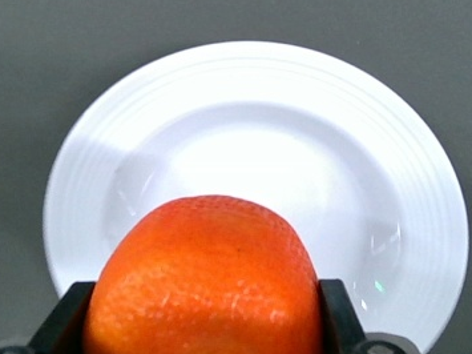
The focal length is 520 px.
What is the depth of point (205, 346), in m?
0.12
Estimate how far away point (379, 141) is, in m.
0.26
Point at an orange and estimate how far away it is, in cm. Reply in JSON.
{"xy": [204, 318], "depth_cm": 12.0}
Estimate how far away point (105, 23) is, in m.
0.28
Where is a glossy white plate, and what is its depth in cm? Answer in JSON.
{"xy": [251, 124], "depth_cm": 27.2}
